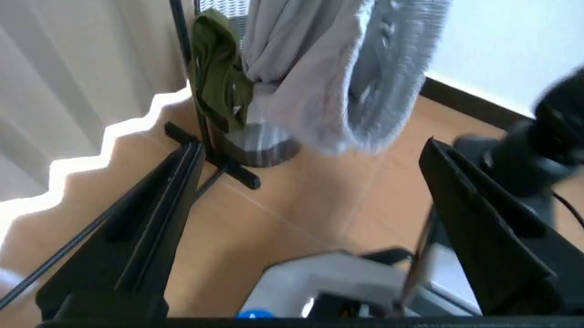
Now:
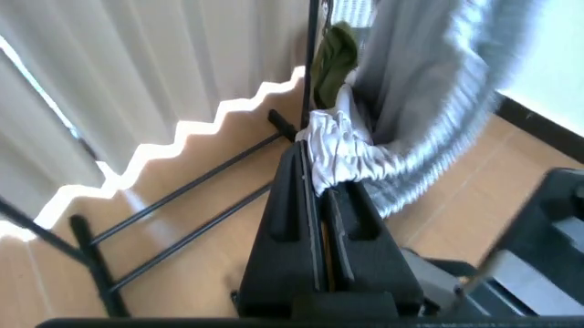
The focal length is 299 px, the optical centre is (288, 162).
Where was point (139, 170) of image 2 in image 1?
[4, 235]
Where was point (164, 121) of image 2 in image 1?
[25, 170]
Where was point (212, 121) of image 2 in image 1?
[97, 153]
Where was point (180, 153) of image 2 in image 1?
[60, 200]
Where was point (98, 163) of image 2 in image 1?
out of view
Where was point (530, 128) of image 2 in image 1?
[427, 93]
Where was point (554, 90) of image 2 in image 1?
[438, 55]
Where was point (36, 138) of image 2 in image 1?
out of view
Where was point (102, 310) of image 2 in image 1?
out of view
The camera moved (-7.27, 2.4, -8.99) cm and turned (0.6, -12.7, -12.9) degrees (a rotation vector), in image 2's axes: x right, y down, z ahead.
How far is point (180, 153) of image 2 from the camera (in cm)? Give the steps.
In image 1: (60, 200)
Lens distortion: small
Without the rotation = (60, 200) rotated by (-0.6, 12.7, 12.9) degrees = (148, 160)
Shift in x = 148 - 180 = -32 px
Pixels from centre = 148 - 288 = -140 px
Depth = (focal length × move right - pixels from centre × move ahead) / shift = (299 × (-7.27) - (-140) × (-8.99)) / (-32) = (-2173.73 - 1258.6) / (-32) = -3432.33 / (-32) = 107.3 cm
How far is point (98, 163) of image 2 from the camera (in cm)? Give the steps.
In image 1: out of view, so can't triangulate
Depth by eye ≈ 89.9 cm
